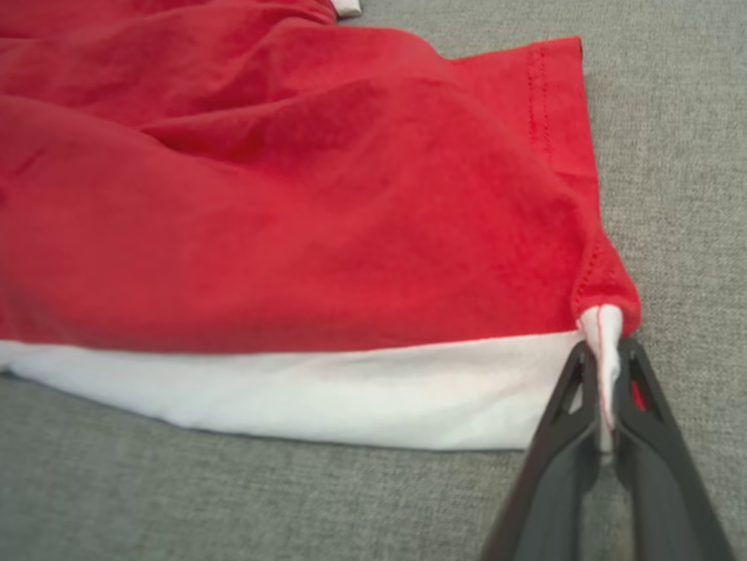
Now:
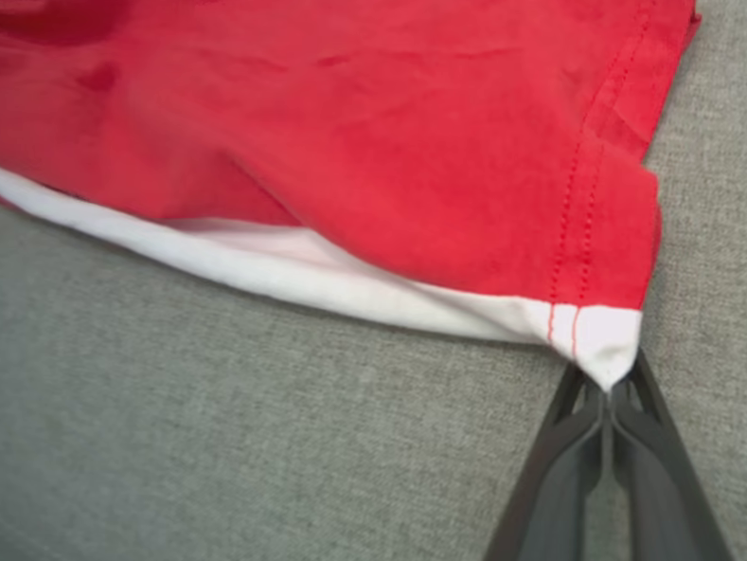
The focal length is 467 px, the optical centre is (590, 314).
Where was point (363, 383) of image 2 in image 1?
out of view
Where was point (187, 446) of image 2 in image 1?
out of view
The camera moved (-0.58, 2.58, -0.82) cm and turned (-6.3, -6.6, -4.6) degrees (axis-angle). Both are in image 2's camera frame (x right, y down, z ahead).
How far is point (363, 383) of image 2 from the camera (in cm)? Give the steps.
Match in image 1: out of view, so can't triangulate
Estimated depth ≈ 11.0 cm
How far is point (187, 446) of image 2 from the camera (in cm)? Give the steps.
Match in image 1: out of view, so can't triangulate
Estimated depth ≈ 11.5 cm
